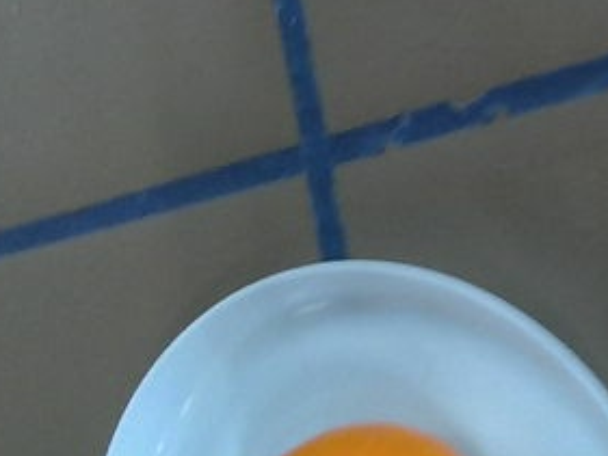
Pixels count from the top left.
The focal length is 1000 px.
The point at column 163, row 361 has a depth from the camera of 27.9 cm.
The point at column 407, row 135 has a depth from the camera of 27.0 cm.
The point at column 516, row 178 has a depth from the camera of 25.5 cm.
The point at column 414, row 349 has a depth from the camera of 26.3 cm.
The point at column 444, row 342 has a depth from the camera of 25.8 cm.
